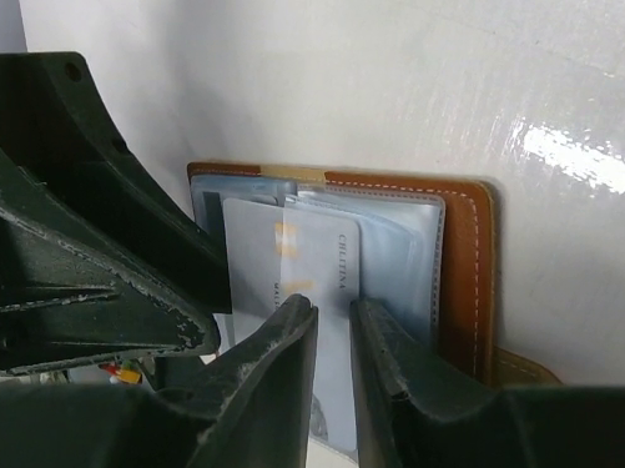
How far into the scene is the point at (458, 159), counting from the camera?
It's about 117 mm away.
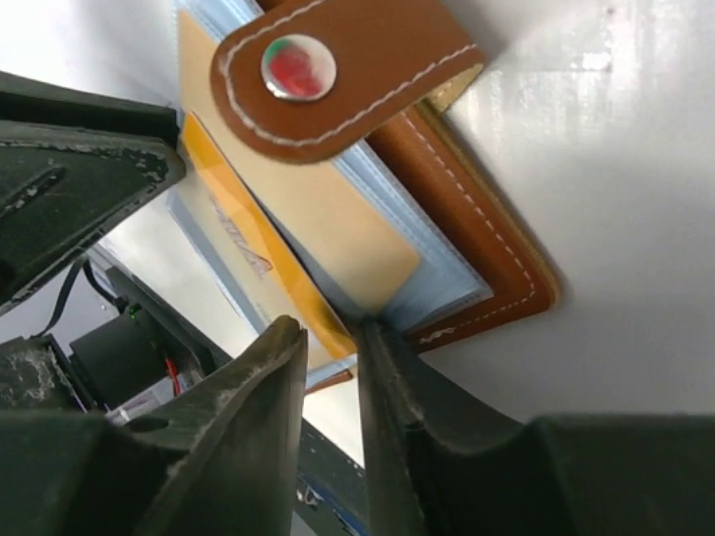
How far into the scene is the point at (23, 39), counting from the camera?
It's about 314 mm away.
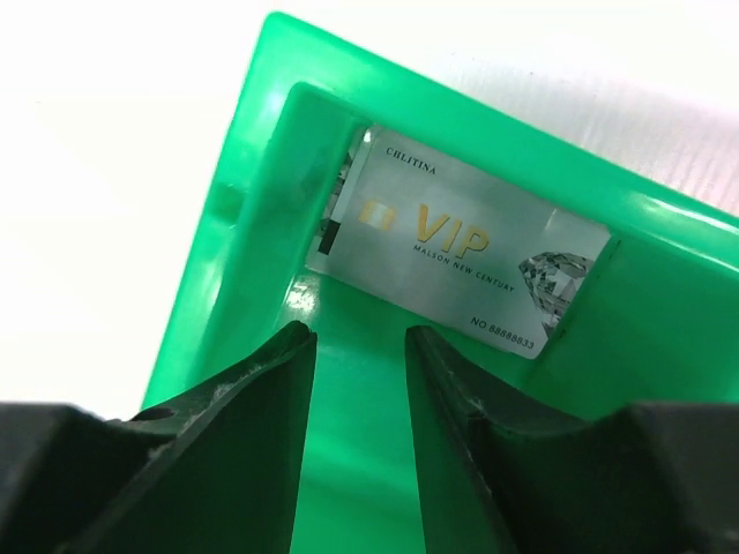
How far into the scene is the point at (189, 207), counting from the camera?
It's about 170 mm away.
